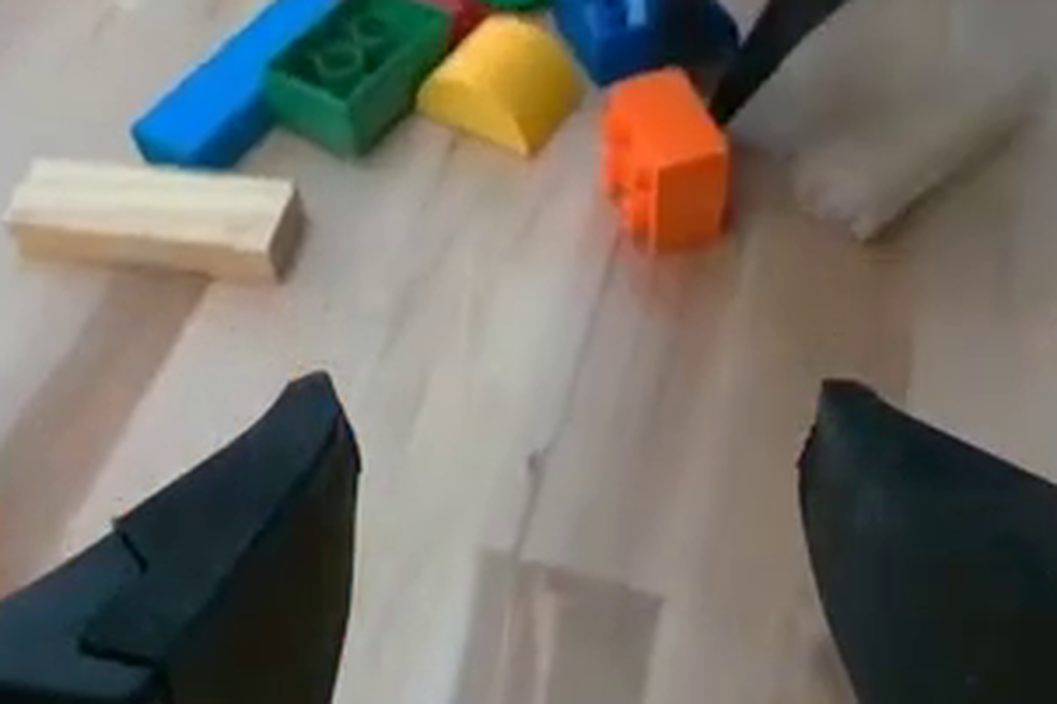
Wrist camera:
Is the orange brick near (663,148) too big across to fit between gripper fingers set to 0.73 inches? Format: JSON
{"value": true}

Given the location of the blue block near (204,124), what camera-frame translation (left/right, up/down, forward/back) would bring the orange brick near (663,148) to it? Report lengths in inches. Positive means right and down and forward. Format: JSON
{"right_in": -4.8, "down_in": -0.4, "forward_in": 1.5}

